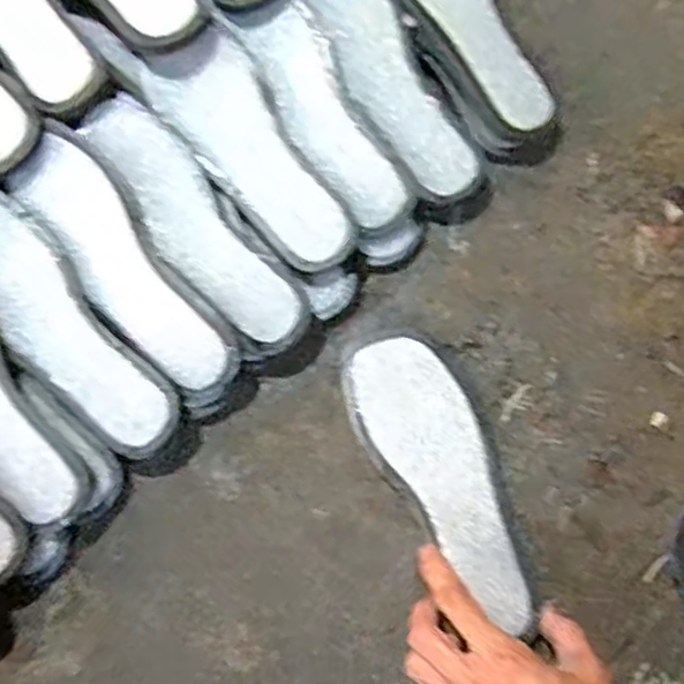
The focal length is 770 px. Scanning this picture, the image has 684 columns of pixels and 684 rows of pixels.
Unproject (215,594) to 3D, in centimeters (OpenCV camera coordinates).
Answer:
(-9.1, 18.2, 54.0)

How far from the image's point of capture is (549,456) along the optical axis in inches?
22.32

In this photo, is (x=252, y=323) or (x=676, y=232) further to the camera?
(x=676, y=232)

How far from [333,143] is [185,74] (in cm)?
12.6

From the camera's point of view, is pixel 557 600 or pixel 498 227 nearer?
pixel 557 600

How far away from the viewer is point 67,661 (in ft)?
1.72

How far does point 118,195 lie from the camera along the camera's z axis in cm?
56.8

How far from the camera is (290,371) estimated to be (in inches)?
23.15

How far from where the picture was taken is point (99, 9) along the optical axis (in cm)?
61.7

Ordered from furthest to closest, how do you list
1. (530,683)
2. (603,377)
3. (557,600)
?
(603,377)
(557,600)
(530,683)

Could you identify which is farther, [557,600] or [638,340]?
[638,340]

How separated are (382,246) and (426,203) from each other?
54mm

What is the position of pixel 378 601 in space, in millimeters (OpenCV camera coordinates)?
(26, 185, 537)

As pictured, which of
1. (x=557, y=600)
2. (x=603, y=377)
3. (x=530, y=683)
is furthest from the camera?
(x=603, y=377)

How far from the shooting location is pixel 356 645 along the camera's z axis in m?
0.53

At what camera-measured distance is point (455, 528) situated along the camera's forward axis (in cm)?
53.4

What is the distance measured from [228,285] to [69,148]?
153 millimetres

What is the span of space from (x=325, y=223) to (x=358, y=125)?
84 mm

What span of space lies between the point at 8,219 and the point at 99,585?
27.4cm

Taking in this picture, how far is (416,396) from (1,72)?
392 mm

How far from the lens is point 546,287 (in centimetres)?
61.2

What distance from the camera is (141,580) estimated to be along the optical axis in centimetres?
54.3

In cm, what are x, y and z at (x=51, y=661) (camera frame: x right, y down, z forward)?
(-20.6, 22.6, 52.5)
